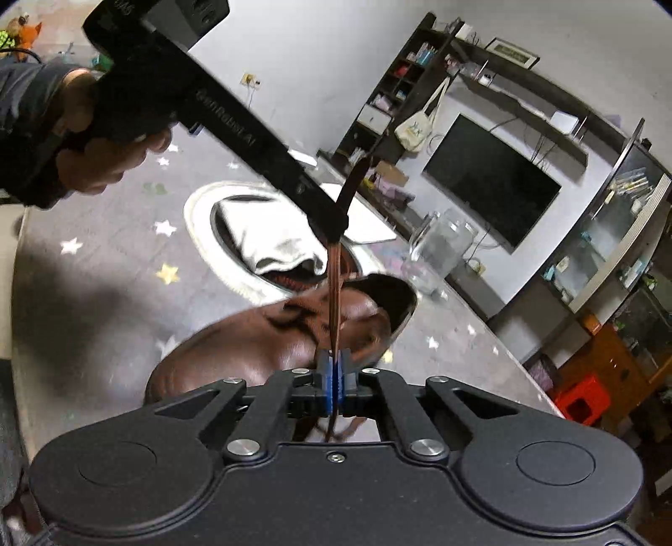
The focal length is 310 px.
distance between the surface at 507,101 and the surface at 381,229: 210.4 cm
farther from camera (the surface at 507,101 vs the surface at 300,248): the surface at 507,101
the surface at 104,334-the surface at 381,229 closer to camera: the surface at 104,334
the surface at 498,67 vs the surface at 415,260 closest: the surface at 415,260
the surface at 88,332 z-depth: 17.9 cm
